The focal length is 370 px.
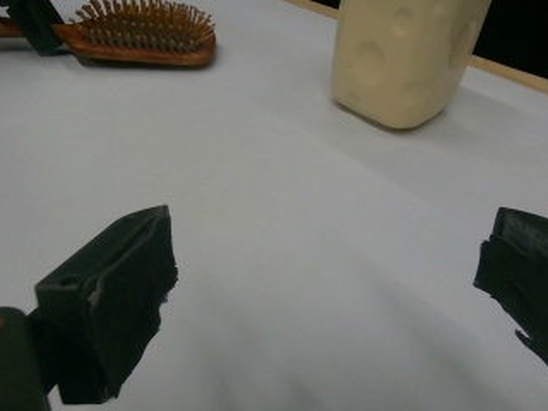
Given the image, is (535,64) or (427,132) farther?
(535,64)

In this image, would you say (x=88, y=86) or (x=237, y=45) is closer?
(x=88, y=86)

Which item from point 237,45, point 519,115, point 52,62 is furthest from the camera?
point 237,45

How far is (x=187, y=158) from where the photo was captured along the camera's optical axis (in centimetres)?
24.9

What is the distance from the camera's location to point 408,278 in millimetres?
181

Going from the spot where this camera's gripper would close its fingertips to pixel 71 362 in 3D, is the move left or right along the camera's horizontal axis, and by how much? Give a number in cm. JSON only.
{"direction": "left", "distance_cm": 4.9}

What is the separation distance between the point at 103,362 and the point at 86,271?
1.6cm

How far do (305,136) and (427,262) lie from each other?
129mm

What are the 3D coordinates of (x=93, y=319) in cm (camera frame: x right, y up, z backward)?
(-3.0, -1.9, -6.4)

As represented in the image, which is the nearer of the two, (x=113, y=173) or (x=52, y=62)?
(x=113, y=173)

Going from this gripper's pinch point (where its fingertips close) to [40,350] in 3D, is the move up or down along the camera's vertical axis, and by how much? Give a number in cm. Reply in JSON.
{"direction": "down", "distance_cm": 1.8}

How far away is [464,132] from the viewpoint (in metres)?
0.285

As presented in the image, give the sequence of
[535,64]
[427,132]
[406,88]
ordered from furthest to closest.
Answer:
[535,64], [427,132], [406,88]

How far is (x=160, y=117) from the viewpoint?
0.940 feet

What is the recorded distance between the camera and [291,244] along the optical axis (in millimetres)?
196

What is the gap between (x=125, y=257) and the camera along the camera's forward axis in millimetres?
73

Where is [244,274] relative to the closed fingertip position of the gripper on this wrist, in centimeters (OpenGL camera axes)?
(-2.8, -2.7, -6.9)

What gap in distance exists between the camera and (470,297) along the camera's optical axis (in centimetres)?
17.3

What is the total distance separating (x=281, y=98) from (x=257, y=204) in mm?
133

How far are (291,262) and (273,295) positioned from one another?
0.021m

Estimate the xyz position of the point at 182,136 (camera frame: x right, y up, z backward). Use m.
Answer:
(-0.065, 0.049, -0.268)

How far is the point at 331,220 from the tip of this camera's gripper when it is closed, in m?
0.100

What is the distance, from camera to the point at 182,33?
34.5 cm

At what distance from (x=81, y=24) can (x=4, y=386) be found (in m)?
0.365

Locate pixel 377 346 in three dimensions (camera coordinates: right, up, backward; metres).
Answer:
(0.044, -0.060, -0.155)

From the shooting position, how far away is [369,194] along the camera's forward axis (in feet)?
0.746

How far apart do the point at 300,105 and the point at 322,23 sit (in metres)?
0.224
